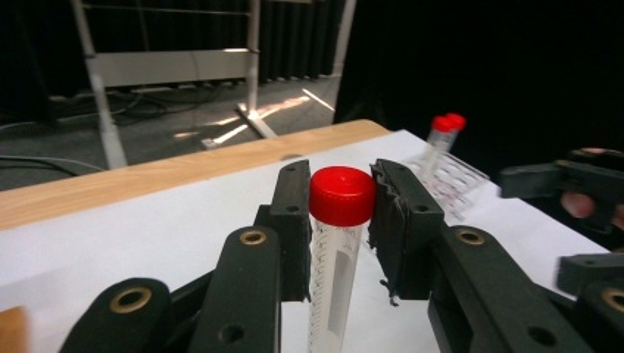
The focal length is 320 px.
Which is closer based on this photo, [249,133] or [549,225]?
[549,225]

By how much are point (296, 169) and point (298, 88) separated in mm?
2405

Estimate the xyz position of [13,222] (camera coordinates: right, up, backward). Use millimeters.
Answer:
(-323, -49, -343)

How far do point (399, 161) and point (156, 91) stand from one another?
194.3 centimetres

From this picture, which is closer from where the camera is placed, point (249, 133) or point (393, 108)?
point (393, 108)

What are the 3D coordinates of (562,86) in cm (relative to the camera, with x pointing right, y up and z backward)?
(64.6, 23.5, -81.6)

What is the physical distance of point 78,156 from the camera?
4.624ft

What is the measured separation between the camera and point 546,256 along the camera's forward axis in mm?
392

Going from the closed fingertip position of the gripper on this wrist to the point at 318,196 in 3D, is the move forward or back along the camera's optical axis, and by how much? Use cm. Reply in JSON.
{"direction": "back", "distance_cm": 2.2}

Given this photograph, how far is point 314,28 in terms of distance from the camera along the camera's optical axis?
7.791 ft

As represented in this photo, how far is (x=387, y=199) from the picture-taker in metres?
0.086

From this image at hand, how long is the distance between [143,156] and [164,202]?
1251mm

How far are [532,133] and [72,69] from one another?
7.139ft

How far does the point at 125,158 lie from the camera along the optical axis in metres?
1.437

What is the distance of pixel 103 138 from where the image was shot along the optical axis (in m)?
1.489

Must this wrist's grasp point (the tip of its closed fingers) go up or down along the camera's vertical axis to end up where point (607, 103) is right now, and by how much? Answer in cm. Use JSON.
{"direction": "up", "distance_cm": 17.9}

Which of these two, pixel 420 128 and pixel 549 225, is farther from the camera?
pixel 420 128

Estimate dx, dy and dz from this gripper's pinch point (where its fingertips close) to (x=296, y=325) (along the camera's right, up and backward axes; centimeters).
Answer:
(-2.3, -12.2, -16.3)

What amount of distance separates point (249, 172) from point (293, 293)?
1.231 feet

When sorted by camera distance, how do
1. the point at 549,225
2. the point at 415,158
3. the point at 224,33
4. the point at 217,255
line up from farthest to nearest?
the point at 224,33
the point at 549,225
the point at 415,158
the point at 217,255

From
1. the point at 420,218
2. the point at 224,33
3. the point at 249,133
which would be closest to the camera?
the point at 420,218

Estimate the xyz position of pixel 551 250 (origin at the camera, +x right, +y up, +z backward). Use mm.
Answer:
(302, -93, -401)

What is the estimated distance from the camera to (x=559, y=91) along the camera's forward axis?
82.2 centimetres

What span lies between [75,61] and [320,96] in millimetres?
1496

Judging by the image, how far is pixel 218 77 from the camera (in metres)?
1.719

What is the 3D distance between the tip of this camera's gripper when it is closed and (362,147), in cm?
45.1

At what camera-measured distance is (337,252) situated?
100 millimetres
